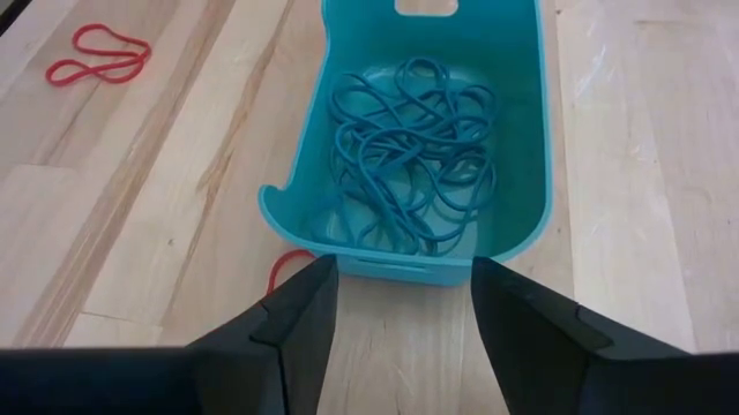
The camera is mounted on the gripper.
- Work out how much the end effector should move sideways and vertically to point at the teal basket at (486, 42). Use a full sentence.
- The sideways and vertical offset from the gripper's axis to the teal basket at (486, 42) is 2.1 in right and 2.8 in up.
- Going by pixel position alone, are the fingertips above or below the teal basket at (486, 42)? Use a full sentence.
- The fingertips appear below the teal basket at (486, 42) in the picture.
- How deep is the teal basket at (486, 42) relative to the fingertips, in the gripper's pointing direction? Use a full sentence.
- For the fingertips to be even with the teal basket at (486, 42), the arm must advance 5.0 in.
